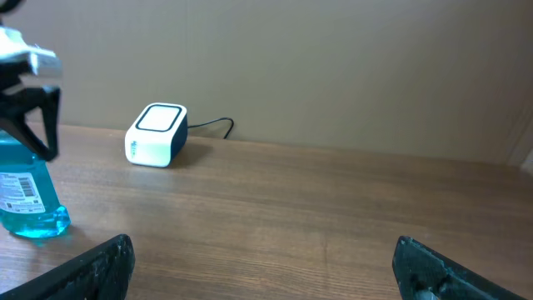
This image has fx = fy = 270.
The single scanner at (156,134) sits 17.7 inches from the gripper's fingertips.
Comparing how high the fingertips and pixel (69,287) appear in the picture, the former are higher.
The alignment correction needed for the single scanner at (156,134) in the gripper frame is 7.9 inches to the left and 4.3 inches down.
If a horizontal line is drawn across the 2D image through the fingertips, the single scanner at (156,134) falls above it.
